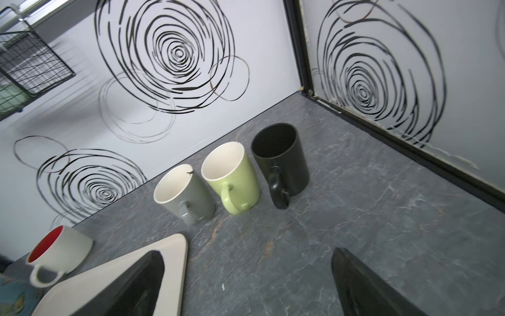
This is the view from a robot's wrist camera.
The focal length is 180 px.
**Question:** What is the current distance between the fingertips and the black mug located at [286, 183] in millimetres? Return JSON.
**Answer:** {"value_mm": 207}

